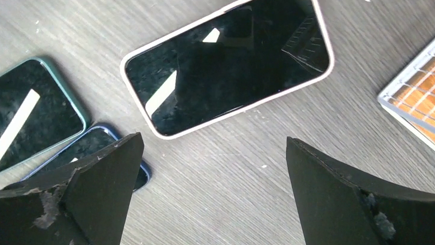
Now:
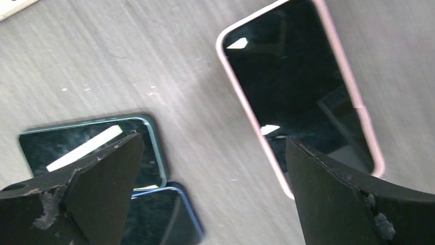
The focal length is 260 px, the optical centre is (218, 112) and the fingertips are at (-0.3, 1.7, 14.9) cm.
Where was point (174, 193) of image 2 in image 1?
[101, 133]
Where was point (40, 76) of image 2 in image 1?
out of view
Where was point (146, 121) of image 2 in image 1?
[41, 60]
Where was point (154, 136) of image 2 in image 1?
[56, 75]
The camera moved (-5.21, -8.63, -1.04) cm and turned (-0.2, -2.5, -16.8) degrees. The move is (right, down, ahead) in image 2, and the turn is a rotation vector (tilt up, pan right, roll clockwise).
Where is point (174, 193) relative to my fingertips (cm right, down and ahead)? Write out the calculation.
In image 1: (101, 133)
Lens distortion: small
Corrected for the turn = (101, 133) rotated by (0.2, 2.5, 16.8) degrees = (113, 99)
Shift in y = 99 − 193 = -94 px
Pixels from centre = 99 − 112 = -13 px
Depth = (focal length × move down − pixels from centre × move ahead) / shift = (260 × (-8.63) − (-13) × (-1.04)) / (-94) = (-2243.8 − 13.52) / (-94) = -2257.32 / (-94) = 24.0 cm
Right of the camera = (x − centre x) × depth / focal length = (174 − 218) × 24.0 / 260 = -4.1 cm
Down from the camera = (y − centre y) × depth / focal length = (193 − 112) × 24.0 / 260 = 7.5 cm
Offset = (right, down, depth) − fingertips = (-4.1, 7.5, 24.0) − (-0.3, 1.7, 14.9) = (-3.8, 5.8, 9.1) cm
Between the fingers? no
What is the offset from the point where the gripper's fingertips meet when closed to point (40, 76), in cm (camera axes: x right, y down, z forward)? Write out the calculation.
In image 1: out of view, so can't triangulate
Depth ≈ 23.1 cm
Right of the camera ≈ -16.0 cm
Down from the camera ≈ -3.2 cm
Offset = (right, down, depth) − fingertips = (-16.0, -3.2, 23.1) − (-0.3, 1.7, 14.9) = (-15.7, -4.9, 8.2) cm
Between the fingers? no
